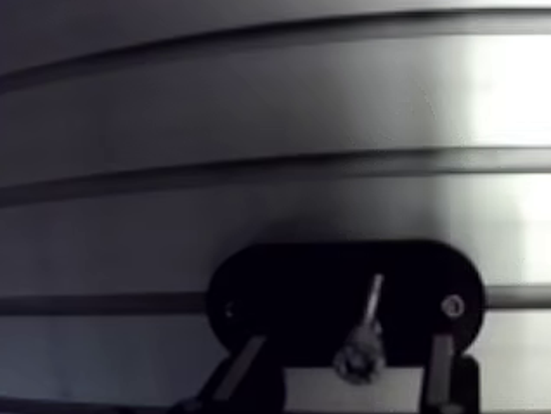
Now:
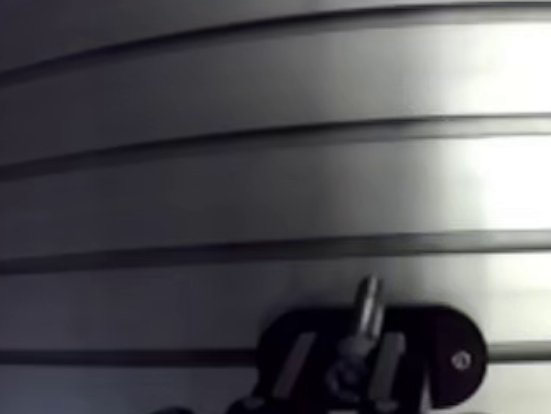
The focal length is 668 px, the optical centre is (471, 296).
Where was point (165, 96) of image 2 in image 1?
[119, 4]
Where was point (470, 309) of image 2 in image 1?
[465, 243]
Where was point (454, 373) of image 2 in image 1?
[445, 321]
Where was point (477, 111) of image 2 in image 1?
[473, 7]
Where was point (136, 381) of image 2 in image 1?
[85, 332]
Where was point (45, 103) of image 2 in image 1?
out of view
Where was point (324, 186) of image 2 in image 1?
[293, 97]
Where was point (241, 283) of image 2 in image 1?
[198, 214]
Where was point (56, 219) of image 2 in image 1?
[3, 150]
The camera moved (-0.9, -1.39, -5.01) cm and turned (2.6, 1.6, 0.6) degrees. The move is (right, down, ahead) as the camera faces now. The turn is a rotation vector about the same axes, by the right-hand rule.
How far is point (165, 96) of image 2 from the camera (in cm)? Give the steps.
Same point in image 1: (119, 4)
Lens distortion: too large to triangulate
Depth ≈ 27.3 cm
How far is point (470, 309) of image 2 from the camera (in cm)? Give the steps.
Same point in image 1: (465, 243)
Lens distortion: small
Corrected for the turn = (465, 243) rotated by (-2.6, -1.6, -0.6) degrees = (446, 274)
Shift in y = 274 - 309 = -35 px
Pixels from centre = 274 - 296 = -22 px
Depth = (focal length · move down - pixels from centre · move ahead) / shift = (668 · (-1.39) - (-22) · (-5.01)) / (-35) = (-928.52 - 110.22) / (-35) = -1038.74 / (-35) = 29.7 cm
